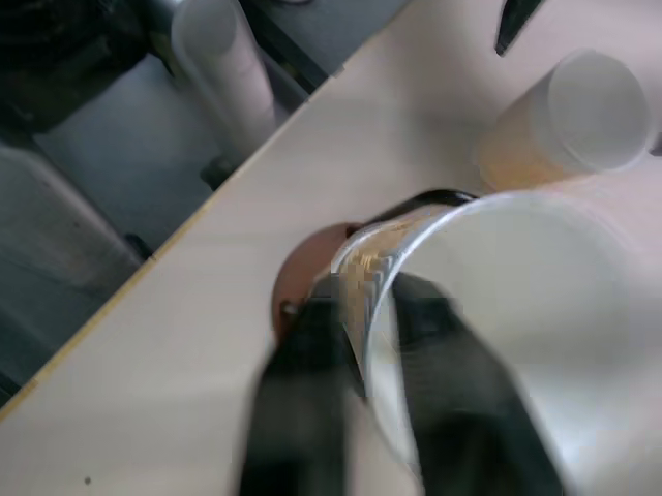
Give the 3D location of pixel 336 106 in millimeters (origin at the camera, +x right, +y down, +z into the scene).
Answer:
(8, -97, 282)

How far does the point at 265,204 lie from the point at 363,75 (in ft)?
0.389

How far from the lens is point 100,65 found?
38.1cm

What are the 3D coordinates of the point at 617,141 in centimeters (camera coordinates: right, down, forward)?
(16.3, -5.9, 22.5)

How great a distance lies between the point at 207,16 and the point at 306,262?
0.934ft

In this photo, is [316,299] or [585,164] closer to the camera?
[316,299]

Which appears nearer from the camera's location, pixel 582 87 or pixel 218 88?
pixel 582 87

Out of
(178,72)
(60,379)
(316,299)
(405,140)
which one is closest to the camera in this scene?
(316,299)

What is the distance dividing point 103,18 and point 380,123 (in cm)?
27.4

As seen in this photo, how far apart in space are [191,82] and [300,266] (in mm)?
291

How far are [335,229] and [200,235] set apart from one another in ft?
0.280

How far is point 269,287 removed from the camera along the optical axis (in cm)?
25.5

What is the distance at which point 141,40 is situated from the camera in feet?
1.287

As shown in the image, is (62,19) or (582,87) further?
(62,19)

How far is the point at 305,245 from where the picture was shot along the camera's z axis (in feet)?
0.855

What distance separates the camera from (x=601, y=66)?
229 mm

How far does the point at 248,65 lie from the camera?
45.6 cm

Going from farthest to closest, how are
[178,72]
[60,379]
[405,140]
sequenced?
[178,72] > [405,140] > [60,379]

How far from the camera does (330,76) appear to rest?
0.286 meters

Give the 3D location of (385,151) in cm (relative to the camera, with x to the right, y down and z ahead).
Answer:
(4.2, -6.7, 28.6)

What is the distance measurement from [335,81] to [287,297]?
0.154m

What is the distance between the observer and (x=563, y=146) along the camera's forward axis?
0.226 metres

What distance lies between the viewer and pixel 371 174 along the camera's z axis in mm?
281
